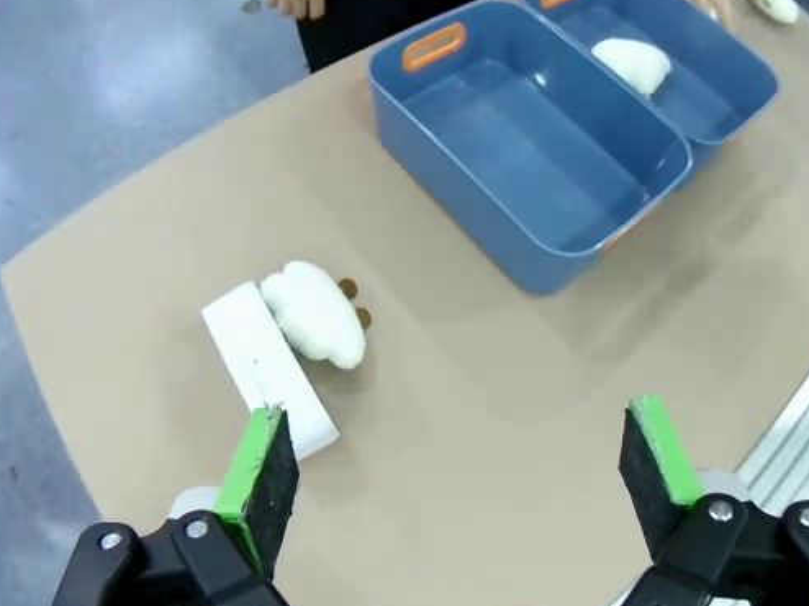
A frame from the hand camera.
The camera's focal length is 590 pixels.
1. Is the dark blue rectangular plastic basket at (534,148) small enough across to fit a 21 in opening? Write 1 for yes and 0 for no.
1
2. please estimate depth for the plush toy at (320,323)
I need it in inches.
About 17.9 in from the camera.
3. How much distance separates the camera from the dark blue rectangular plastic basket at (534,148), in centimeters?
Maybe 61.3 cm.
